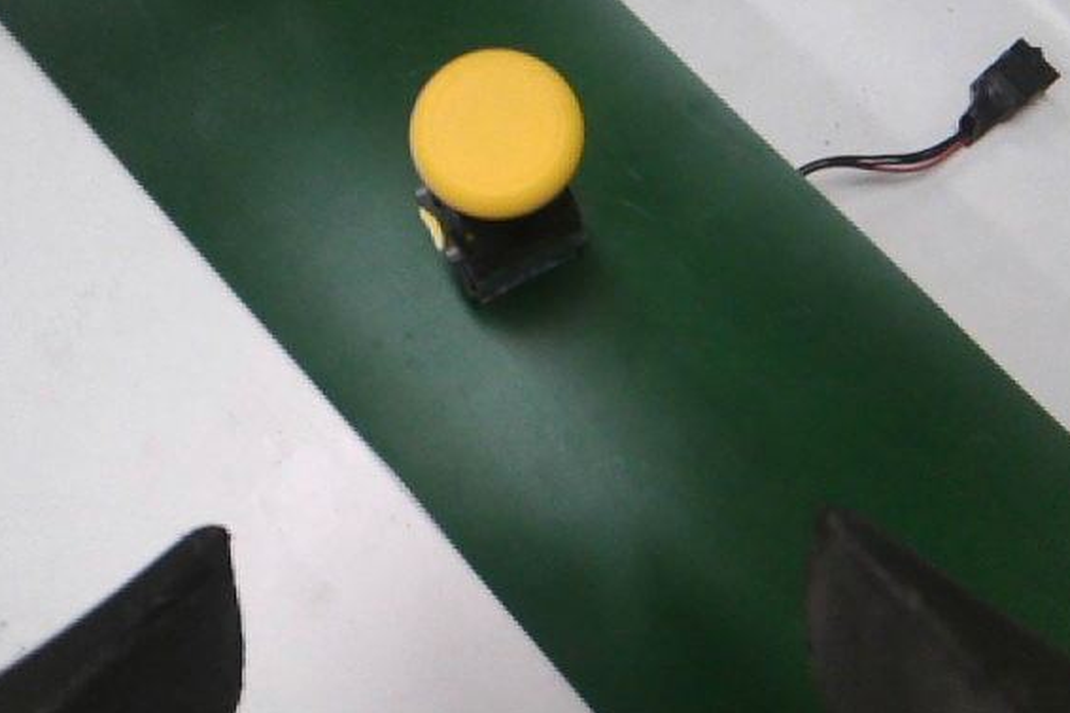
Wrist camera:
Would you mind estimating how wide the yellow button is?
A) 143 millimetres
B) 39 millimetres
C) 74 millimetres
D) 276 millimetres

B

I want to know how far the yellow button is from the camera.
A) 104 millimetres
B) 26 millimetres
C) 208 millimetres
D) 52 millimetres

C

